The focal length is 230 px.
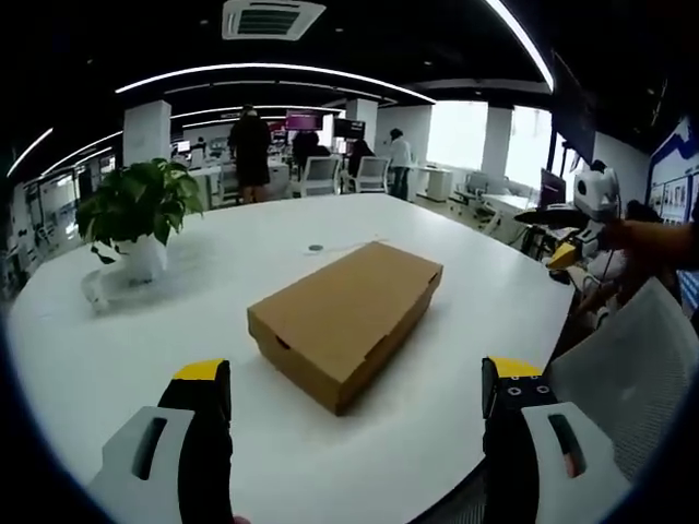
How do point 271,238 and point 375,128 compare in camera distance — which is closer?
point 271,238

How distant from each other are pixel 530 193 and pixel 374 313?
4962mm

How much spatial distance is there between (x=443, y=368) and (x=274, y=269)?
421mm

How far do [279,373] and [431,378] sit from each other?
0.218m

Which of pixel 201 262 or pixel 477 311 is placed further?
pixel 201 262

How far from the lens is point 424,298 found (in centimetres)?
35.1

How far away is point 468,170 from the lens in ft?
15.036

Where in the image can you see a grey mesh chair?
[632, 371]

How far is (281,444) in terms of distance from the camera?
19.1cm

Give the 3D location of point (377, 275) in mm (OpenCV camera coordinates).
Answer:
(31, 23, 360)

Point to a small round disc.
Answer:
(316, 248)

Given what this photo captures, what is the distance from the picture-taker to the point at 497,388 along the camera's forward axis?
0.072m

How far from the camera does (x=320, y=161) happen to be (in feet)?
8.360

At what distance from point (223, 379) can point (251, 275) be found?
1.456 ft

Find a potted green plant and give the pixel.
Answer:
(137, 214)

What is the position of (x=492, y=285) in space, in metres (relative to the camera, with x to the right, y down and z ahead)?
(0.351, 0.064, 0.527)

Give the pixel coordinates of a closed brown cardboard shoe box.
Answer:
(346, 317)

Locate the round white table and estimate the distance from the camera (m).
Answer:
(246, 388), 0.251 m

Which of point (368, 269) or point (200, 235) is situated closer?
point (368, 269)

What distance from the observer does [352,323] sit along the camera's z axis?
263mm

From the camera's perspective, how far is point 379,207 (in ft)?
3.516

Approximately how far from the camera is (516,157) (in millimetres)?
3683
